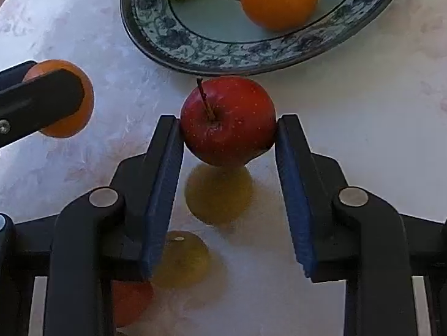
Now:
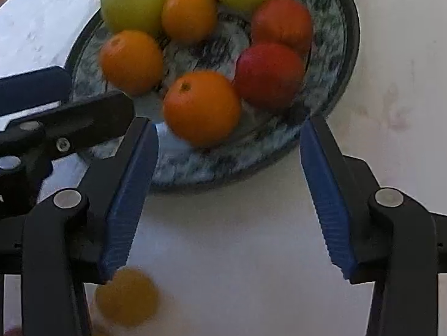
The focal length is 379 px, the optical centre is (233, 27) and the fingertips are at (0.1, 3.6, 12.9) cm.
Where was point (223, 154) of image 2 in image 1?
[306, 35]
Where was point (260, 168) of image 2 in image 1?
[347, 36]
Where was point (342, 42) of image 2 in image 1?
out of view
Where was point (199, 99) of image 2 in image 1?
out of view
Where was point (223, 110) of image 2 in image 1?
out of view
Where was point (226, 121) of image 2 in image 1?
[305, 4]
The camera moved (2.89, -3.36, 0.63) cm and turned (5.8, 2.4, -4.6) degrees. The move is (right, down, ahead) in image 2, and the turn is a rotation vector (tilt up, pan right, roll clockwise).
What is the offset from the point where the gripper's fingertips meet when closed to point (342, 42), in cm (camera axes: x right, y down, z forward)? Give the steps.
In image 1: out of view, so can't triangulate
Estimated depth ≈ 18.0 cm
Right of the camera = (x − centre x) × depth / focal length = (342 − 233) × 18.0 / 379 = 5.2 cm
Down from the camera = (y − centre y) × depth / focal length = (42 − 27) × 18.0 / 379 = 0.7 cm
From the fingertips = (right, down, depth) − fingertips = (5.2, 0.7, 18.0) − (0.1, 3.6, 12.9) = (5.1, -2.9, 5.1) cm
If I closed now, would that point be between the fingertips? no
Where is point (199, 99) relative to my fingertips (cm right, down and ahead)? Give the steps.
In image 1: out of view, so can't triangulate
Estimated depth ≈ 15.7 cm
Right of the camera = (x − centre x) × depth / focal length = (199 − 233) × 15.7 / 379 = -1.4 cm
Down from the camera = (y − centre y) × depth / focal length = (99 − 27) × 15.7 / 379 = 3.0 cm
From the fingertips = (right, down, depth) − fingertips = (-1.4, 3.0, 15.7) − (0.1, 3.6, 12.9) = (-1.5, -0.6, 2.8) cm
If I closed now, would that point be between the fingertips? no
